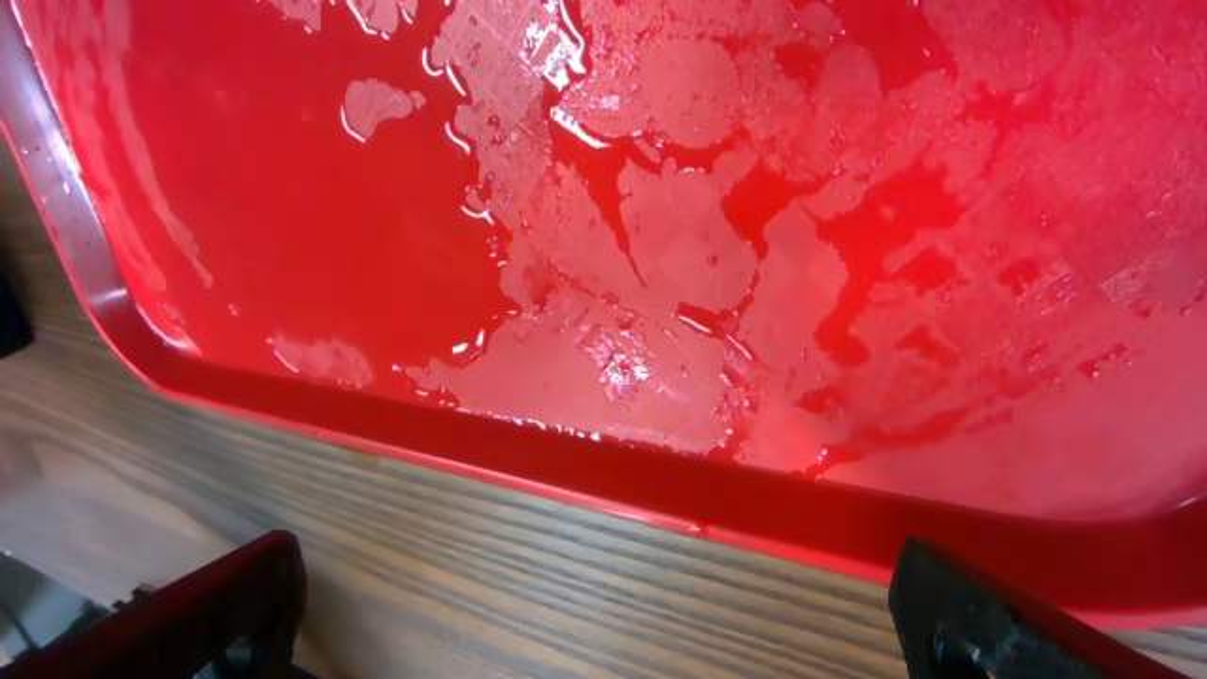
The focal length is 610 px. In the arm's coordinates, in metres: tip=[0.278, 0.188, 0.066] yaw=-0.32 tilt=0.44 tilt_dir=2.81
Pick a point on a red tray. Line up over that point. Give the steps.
Red tray: at (727, 270)
Where the gripper would land: (725, 365)
Offset right in the picture: about -0.001 m
Offset up in the picture: about 0.025 m
Picture right, in the arm's axes = (cos(yaw), sin(yaw)) = (cos(-0.32), sin(-0.32)) = (0.949, -0.315)
Picture up, in the arm's axes = (-sin(yaw), cos(yaw)) = (0.315, 0.949)
Move = offset right * picture right + offset up * picture up = -0.001 * (0.949, -0.315) + 0.025 * (0.315, 0.949) = (0.007, 0.024) m
Target = tip + move = (0.278, 0.188) + (0.007, 0.024) = (0.285, 0.212) m
Distance to move = sqrt(0.007^2 + 0.024^2) = 0.025 m
Already lined up (within 0.02 m)? 0.025 >= 0.02, so no
